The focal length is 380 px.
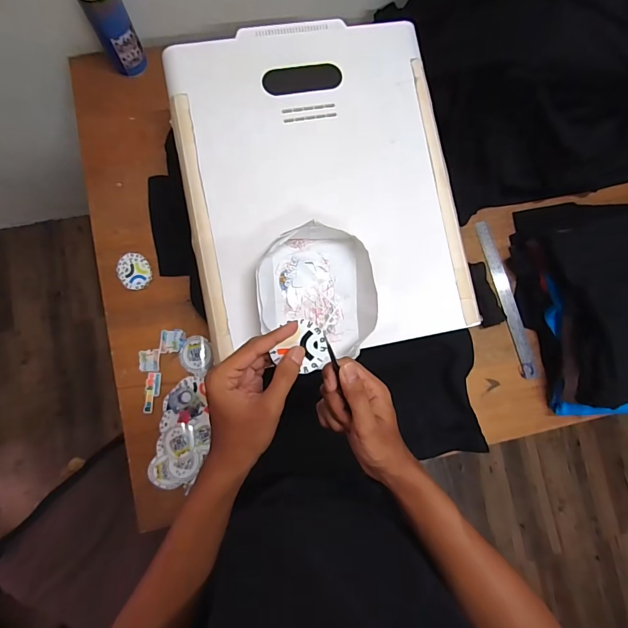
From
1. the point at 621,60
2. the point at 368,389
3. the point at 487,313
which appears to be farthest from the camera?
the point at 487,313

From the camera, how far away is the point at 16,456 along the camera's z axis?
1.376 meters

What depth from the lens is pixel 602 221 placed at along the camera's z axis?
0.785 m

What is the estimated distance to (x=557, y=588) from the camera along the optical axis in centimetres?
148.2

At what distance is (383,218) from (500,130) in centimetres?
26.8

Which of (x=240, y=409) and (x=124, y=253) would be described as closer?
(x=240, y=409)

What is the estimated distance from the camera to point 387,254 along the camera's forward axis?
0.561 metres

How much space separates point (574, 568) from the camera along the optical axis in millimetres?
1495

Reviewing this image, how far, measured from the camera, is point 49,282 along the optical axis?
4.834ft

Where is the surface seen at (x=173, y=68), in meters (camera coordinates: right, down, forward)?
(-0.212, -0.372, 0.573)

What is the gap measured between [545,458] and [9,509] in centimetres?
201.5

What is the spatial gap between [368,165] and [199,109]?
266 mm

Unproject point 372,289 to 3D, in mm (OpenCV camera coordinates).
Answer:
(81, -34, 522)

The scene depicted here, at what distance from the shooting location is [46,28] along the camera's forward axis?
76.7 centimetres

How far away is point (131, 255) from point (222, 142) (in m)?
0.284

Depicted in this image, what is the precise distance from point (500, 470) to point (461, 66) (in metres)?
1.433

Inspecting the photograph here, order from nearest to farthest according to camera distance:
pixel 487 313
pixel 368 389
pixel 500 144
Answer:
pixel 368 389
pixel 500 144
pixel 487 313

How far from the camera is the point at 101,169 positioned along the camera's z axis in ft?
2.361

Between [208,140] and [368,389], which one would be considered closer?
[368,389]

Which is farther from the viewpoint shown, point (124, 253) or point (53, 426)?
point (53, 426)

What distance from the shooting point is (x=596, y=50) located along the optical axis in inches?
20.37

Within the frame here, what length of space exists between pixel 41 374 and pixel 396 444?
5.059ft

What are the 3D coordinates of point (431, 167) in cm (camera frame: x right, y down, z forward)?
(18.3, -22.8, 58.8)
